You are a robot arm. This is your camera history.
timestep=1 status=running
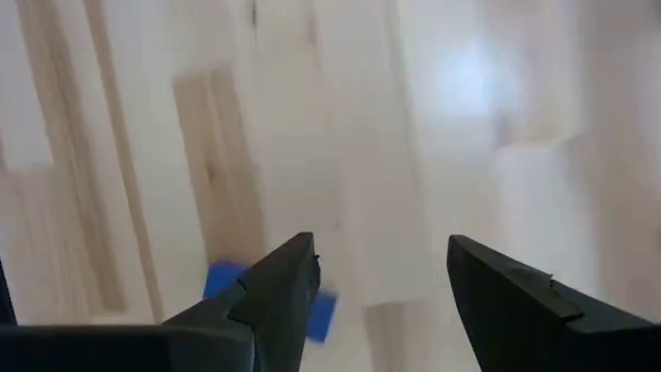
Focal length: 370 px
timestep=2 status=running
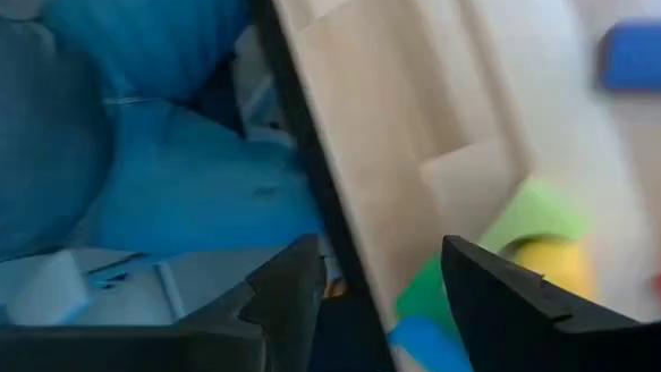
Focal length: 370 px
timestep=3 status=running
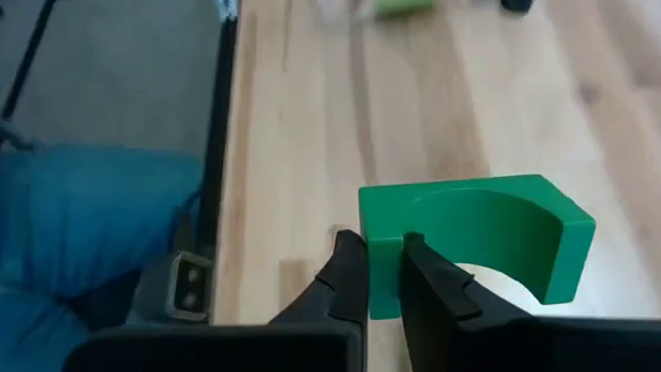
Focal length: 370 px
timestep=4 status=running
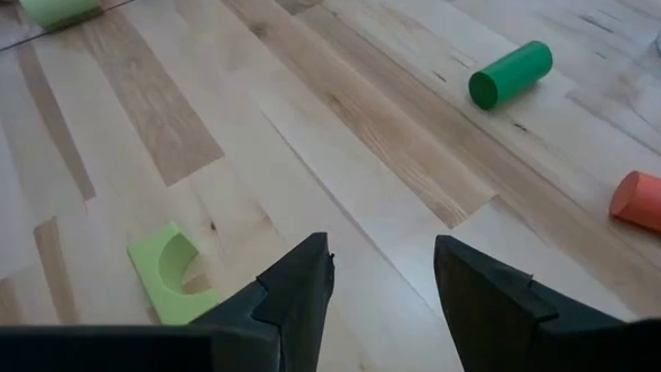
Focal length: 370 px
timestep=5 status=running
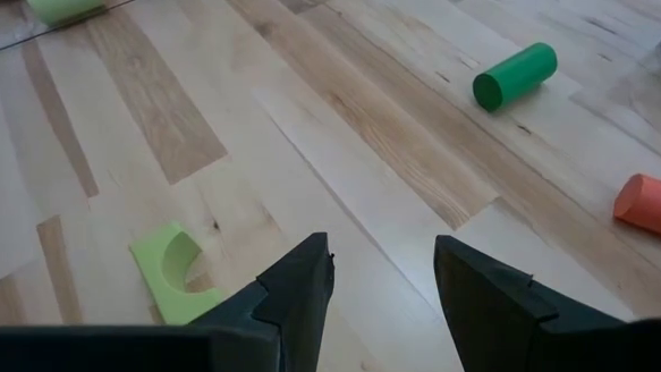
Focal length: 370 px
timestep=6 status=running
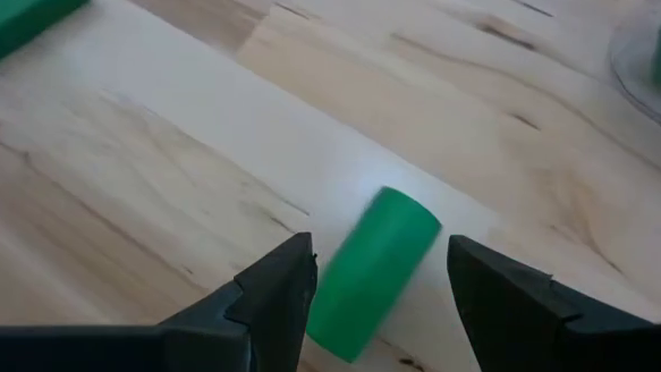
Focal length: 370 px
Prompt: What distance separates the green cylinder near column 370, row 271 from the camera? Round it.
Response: About 0.13 m.

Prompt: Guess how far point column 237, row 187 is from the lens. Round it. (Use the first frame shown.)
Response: Its depth is about 0.22 m.

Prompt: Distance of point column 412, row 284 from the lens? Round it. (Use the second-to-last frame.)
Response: 0.21 m from the camera.

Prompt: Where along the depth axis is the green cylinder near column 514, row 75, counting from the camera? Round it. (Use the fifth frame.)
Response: Maybe 0.26 m.

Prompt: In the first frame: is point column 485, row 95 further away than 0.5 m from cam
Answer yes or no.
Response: No.

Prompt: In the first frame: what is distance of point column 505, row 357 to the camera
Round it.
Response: Roughly 0.07 m.

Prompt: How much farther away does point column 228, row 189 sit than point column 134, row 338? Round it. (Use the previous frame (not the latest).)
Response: The gap is 0.22 m.

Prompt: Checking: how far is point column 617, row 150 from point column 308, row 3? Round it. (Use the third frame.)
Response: ~0.34 m

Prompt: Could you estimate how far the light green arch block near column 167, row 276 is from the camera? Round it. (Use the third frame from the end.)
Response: 0.21 m or so.

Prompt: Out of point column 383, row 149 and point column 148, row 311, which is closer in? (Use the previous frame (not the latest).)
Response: Point column 148, row 311.

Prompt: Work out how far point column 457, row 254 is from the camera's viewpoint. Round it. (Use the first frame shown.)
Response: Roughly 0.09 m from the viewpoint.

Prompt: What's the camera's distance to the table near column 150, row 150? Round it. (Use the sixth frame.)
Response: I'd estimate 0.18 m.

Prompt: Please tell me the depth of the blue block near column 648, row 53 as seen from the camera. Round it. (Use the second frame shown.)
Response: 0.13 m, roughly.

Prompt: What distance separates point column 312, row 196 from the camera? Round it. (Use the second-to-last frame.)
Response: 0.25 m, roughly.

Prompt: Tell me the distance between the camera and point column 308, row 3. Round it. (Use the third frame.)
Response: About 0.42 m from the camera.

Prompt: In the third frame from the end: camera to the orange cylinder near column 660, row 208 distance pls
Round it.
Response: Roughly 0.20 m from the viewpoint.

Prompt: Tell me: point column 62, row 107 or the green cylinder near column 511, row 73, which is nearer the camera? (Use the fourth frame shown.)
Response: Looks like the green cylinder near column 511, row 73.

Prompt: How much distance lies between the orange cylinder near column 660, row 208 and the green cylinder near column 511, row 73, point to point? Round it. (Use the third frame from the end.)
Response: I'd say 0.13 m.

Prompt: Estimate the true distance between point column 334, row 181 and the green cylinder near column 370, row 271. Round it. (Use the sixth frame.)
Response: Somewhere around 0.05 m.

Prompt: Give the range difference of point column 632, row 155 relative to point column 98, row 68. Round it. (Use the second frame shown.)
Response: Approximately -0.51 m.

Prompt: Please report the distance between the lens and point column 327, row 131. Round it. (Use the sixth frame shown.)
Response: Around 0.17 m.

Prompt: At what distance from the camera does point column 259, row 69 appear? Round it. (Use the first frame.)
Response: About 0.21 m from the camera.

